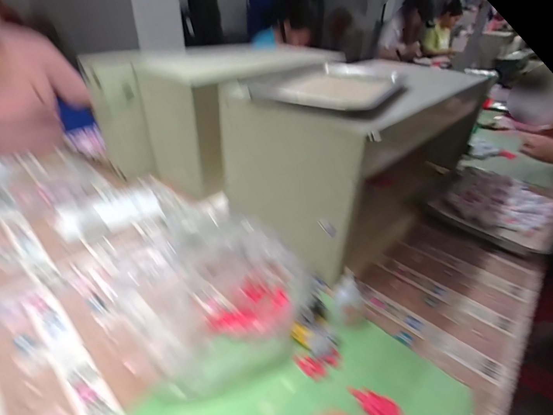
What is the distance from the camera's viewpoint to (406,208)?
0.638 metres

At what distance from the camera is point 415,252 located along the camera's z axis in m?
0.577

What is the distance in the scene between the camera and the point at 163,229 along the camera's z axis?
641 mm

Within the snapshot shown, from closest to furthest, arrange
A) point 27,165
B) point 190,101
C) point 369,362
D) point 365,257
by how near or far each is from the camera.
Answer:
point 369,362 < point 365,257 < point 190,101 < point 27,165

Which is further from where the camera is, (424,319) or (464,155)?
(464,155)

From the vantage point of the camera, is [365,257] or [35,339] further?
[365,257]

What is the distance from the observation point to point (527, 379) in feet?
2.717

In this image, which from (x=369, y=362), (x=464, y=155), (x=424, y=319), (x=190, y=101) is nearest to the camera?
(x=369, y=362)

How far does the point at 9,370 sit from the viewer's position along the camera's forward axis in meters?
0.390

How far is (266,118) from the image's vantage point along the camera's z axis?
1.610 feet

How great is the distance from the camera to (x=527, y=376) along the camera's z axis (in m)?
0.825

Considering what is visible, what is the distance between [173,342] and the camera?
41.3 centimetres

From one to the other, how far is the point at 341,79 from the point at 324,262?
0.387 m

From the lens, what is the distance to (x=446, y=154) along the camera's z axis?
78.8cm

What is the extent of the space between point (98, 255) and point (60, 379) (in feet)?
0.785

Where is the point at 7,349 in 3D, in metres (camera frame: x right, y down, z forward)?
(-0.367, 0.193, 0.415)

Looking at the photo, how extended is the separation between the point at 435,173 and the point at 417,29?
5.929 feet

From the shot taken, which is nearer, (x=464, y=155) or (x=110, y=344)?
(x=110, y=344)

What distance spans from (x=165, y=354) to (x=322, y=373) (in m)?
0.209

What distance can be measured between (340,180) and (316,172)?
0.152 ft

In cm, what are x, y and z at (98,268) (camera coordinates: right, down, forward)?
(-31.8, 11.0, 54.5)

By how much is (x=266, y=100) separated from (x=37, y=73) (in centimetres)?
97.6

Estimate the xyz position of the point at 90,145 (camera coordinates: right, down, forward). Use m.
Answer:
(-0.566, -0.190, 0.928)
